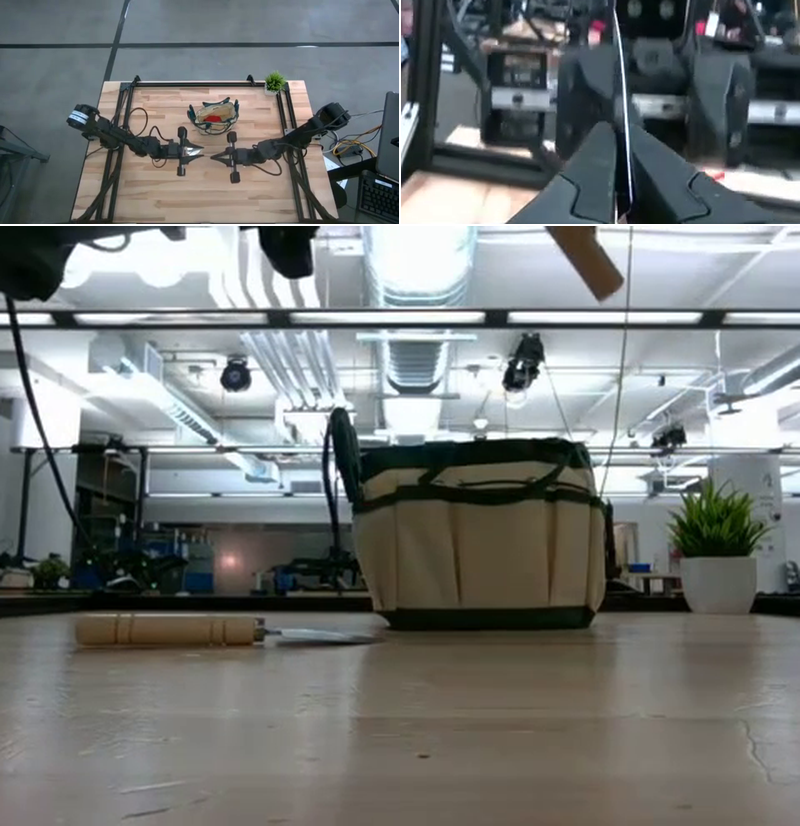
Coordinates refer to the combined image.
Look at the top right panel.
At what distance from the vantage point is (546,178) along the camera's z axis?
0.620m

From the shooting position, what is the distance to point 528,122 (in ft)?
0.743

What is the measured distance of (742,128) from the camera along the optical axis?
20.2 centimetres

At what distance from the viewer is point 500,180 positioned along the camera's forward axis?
0.607 metres

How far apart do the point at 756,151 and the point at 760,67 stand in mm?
46

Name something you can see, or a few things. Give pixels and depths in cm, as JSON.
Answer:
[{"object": "table", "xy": [460, 201], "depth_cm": 55.1}]

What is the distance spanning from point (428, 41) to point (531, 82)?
1.256 ft

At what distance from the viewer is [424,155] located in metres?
0.592

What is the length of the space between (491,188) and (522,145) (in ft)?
1.280

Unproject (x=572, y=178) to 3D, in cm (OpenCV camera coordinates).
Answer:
(-0.5, 1.2, 7.4)

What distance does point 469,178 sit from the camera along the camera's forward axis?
1.982ft

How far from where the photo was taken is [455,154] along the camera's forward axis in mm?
637

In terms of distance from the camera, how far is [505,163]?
2.089ft

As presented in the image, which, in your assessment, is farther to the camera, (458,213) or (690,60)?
(458,213)

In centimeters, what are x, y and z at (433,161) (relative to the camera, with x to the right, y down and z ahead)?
(-25.7, 7.5, 60.5)

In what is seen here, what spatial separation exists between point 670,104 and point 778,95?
6.0 centimetres

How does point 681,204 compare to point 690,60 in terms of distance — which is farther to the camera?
point 690,60
